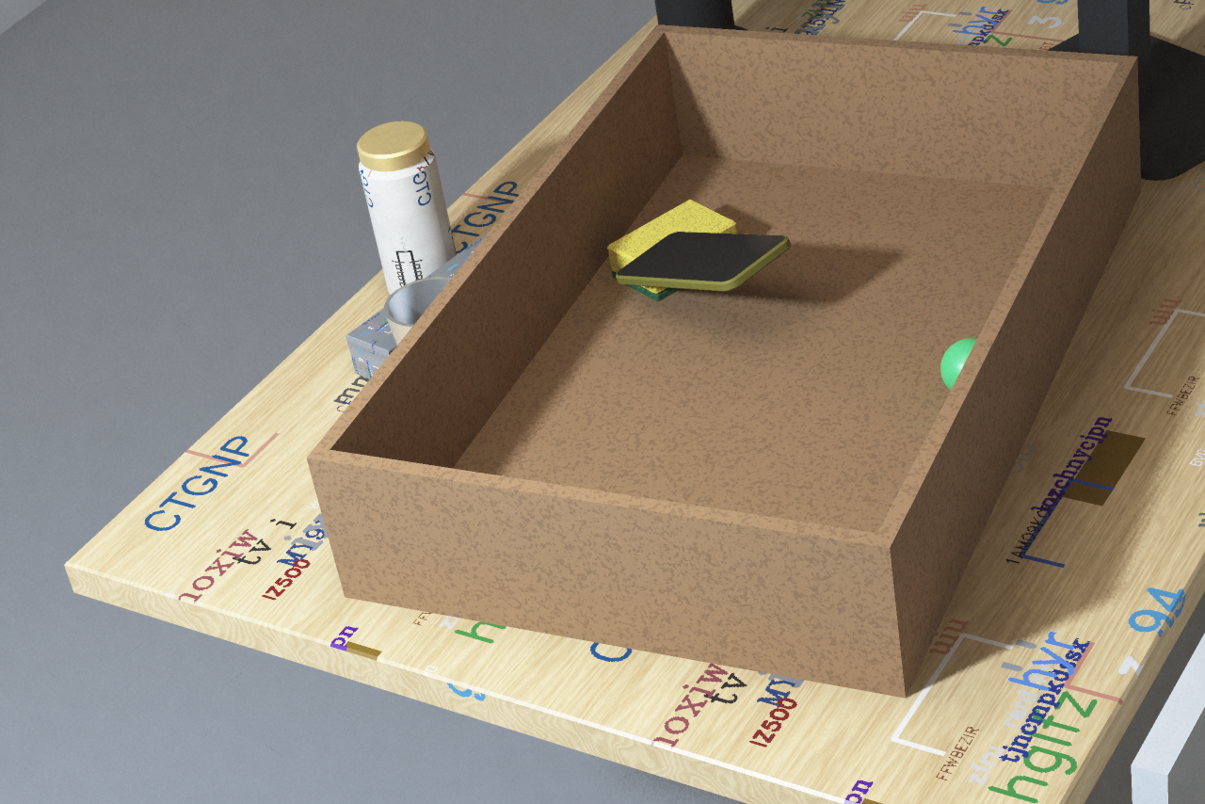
Measure how much further back point (772, 163) is relative to point (755, 760). 0.56 m.
Measure how much further back point (337, 116) is relative to point (1180, 57). 1.94 m.
How far does the jar near (405, 201) sit from the phone near (703, 261)? 0.24 m.
From the camera's point of view, is point (715, 266) or point (726, 595) farther away? Point (715, 266).
how far away is point (1180, 57) from point (715, 266) 0.52 m.
Depth estimate for the jar near (405, 201), please. 1.90 m.
